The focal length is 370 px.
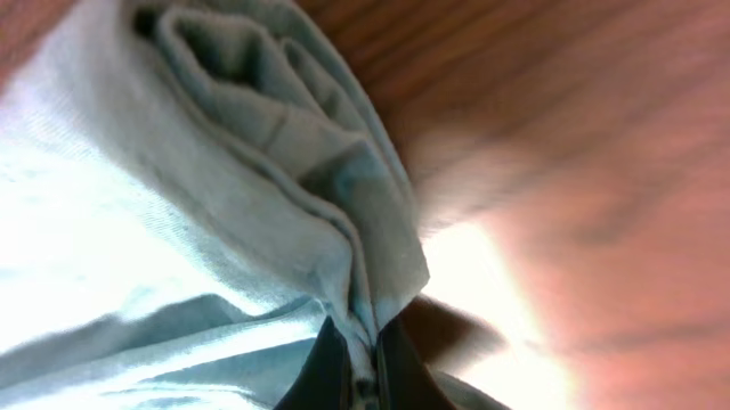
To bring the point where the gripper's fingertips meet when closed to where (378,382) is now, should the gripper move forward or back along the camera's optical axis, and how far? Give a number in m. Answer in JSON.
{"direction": "back", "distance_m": 0.034}

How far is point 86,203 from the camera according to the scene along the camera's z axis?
91 mm

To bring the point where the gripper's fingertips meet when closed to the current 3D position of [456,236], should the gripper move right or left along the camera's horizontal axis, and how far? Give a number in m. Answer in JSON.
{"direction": "right", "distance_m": 0.024}

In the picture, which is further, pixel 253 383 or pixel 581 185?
pixel 253 383

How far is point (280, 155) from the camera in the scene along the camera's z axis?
0.083 metres

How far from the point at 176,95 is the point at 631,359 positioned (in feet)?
0.464

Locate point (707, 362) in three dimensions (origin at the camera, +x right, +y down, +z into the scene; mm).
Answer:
(101, 47, 108)

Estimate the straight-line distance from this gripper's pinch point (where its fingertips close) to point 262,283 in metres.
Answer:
0.029

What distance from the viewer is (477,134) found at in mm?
82

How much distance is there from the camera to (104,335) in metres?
0.109

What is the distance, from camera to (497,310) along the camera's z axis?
0.343 feet

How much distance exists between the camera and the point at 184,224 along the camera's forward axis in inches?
3.46

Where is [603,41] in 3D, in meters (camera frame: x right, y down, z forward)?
(0.048, -0.032, 0.072)

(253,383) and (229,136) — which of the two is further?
(253,383)

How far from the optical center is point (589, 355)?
0.110 meters

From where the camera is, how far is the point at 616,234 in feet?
0.298

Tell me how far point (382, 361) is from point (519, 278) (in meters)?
0.051

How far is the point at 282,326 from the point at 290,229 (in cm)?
2.9

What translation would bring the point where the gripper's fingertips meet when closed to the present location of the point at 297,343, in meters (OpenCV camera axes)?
(-0.018, 0.004, 0.008)

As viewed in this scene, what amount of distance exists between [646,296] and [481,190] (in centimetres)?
5.7

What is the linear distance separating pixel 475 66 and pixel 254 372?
9.9 cm

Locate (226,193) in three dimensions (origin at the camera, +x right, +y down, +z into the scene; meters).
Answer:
(-0.031, -0.002, 0.084)

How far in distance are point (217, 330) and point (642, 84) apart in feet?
0.388

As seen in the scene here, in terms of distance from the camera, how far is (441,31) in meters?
0.073
